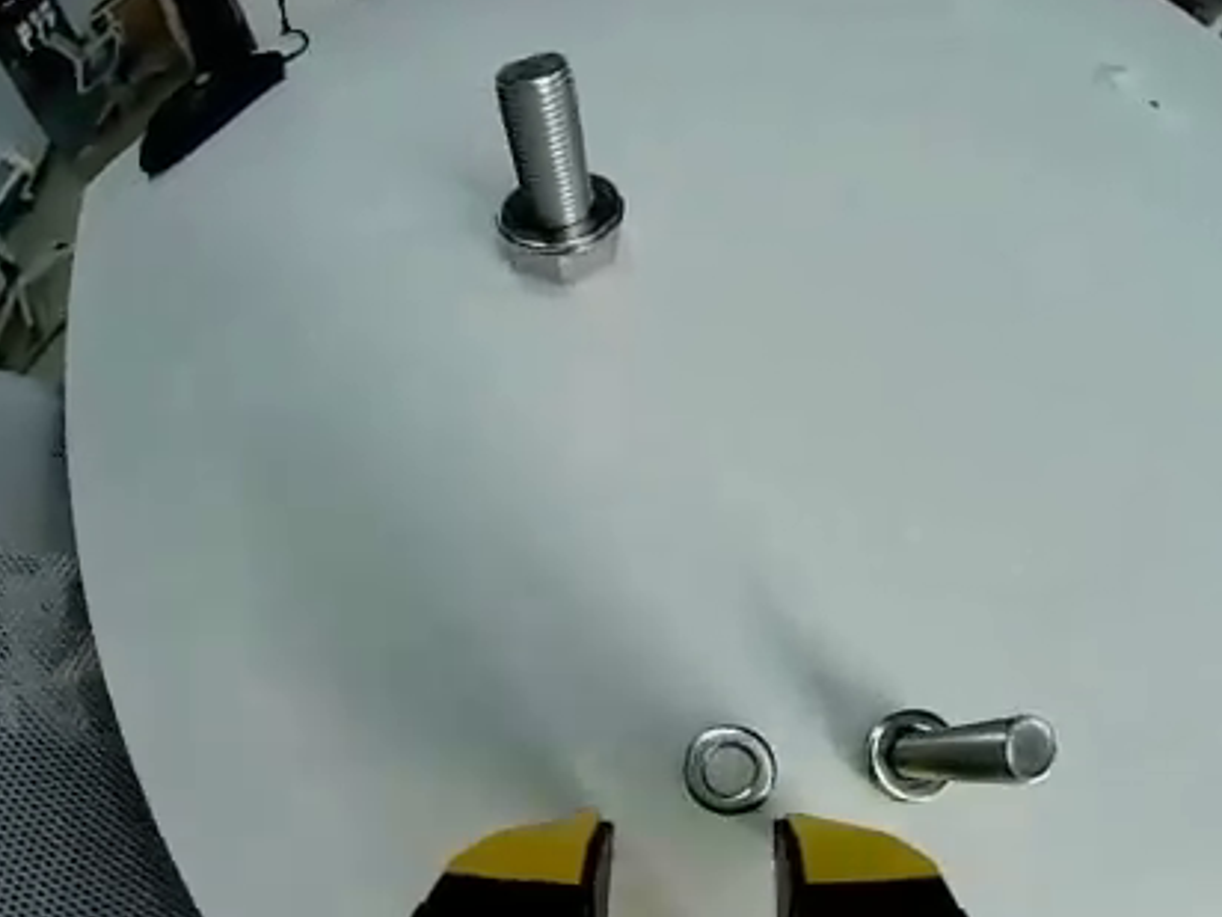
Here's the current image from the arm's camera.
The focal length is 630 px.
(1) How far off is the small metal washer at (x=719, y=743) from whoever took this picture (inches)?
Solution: Somewhere near 5 in.
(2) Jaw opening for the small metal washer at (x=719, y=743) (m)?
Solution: Around 0.02 m, I'd say.
